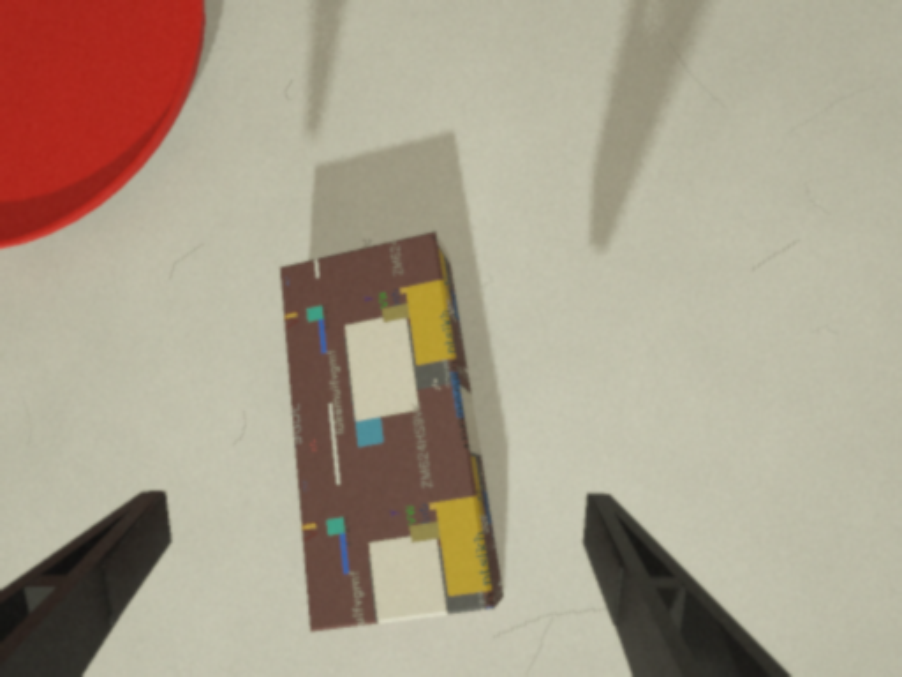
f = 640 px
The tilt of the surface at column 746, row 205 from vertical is 90 degrees.
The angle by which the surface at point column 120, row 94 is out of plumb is 90 degrees.
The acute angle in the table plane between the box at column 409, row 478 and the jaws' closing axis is 81 degrees.
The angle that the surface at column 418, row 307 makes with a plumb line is 90 degrees.
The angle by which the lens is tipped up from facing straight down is 18 degrees.
